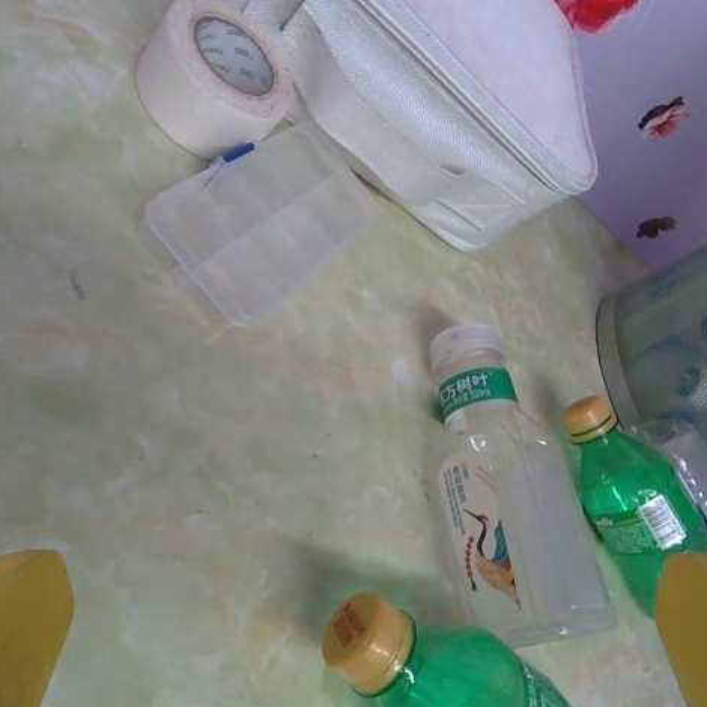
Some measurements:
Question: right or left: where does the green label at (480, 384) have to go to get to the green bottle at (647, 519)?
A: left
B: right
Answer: B

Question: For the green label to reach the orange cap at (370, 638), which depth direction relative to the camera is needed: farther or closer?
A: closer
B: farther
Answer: A

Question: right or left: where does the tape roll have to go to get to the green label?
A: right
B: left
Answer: A

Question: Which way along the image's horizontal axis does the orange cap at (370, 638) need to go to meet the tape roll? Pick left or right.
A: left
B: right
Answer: A

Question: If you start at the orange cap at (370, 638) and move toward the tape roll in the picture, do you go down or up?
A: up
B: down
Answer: A

